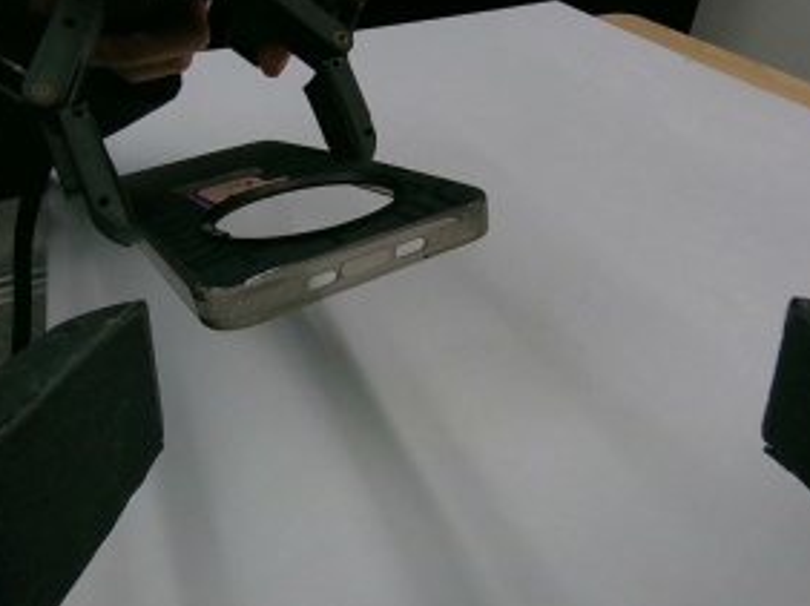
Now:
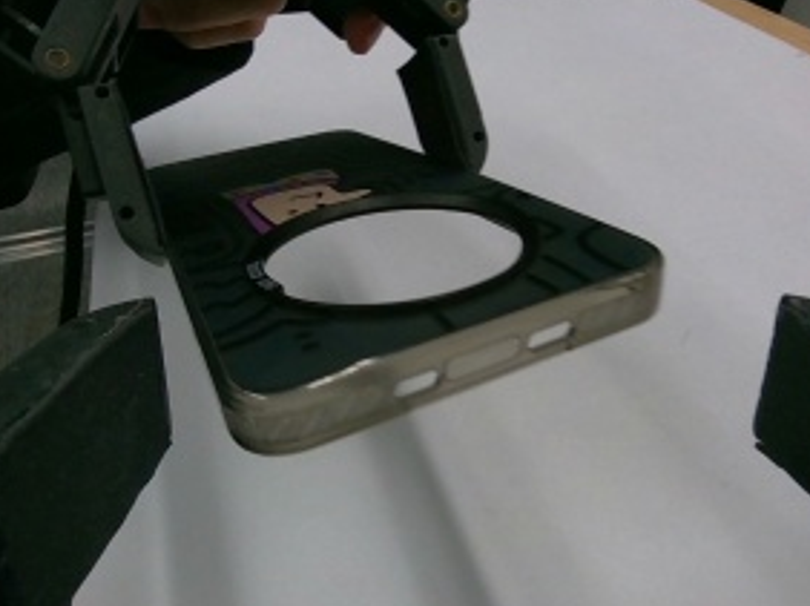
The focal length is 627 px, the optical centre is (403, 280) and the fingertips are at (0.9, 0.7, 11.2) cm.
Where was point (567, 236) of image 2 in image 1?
[425, 190]
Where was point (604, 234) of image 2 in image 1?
[450, 187]
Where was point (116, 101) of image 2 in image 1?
[89, 119]
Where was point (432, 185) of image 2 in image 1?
[335, 169]
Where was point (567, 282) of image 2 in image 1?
[420, 214]
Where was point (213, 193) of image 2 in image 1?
[165, 191]
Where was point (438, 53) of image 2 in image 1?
[332, 72]
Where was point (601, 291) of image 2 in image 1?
[443, 218]
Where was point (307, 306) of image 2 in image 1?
[247, 241]
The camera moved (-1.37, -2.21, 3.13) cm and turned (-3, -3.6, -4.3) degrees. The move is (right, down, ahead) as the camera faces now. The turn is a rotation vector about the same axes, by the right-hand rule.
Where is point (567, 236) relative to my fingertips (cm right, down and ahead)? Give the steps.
In image 1: (425, 190)
Lens distortion: small
Corrected for the turn = (425, 190) rotated by (3, 3.6, 4.3) degrees = (473, 159)
Disparity in x = 473 - 567 = -94 px
Pixels from centre = 473 - 403 = 70 px
Depth = (focal length * move right - pixels from centre * move ahead) / disparity = (627 * (-1.37) - 70 * 3.13) / (-94) = (-858.99 - 219.1) / (-94) = -1078.09 / (-94) = 11.5 cm
Right of the camera = (x - centre x) * depth / focal length = (567 - 403) * 11.5 / 627 = 3.0 cm
Down from the camera = (y - centre y) * depth / focal length = (236 - 280) * 11.5 / 627 = -0.8 cm
Offset = (right, down, depth) - fingertips = (3.0, -0.8, 11.5) - (0.9, 0.7, 11.2) = (2.1, -1.5, 0.3) cm
Between the fingers? maybe
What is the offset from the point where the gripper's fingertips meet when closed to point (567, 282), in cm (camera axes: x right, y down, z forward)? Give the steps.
In image 1: (420, 214)
Lens distortion: small
Corrected for the turn = (420, 214) rotated by (3, 3.6, 4.3) degrees = (466, 183)
Disparity in x = 466 - 567 = -101 px
Pixels from centre = 466 - 403 = 63 px
Depth = (focal length * move right - pixels from centre * move ahead) / disparity = (627 * (-1.37) - 63 * 3.13) / (-101) = (-858.99 - 197.19) / (-101) = -1056.18 / (-101) = 10.5 cm
Right of the camera = (x - centre x) * depth / focal length = (567 - 403) * 10.5 / 627 = 2.7 cm
Down from the camera = (y - centre y) * depth / focal length = (282 - 280) * 10.5 / 627 = 0.0 cm
Offset = (right, down, depth) - fingertips = (2.7, 0.0, 10.5) - (0.9, 0.7, 11.2) = (1.8, -0.7, -0.7) cm
Between the fingers? yes
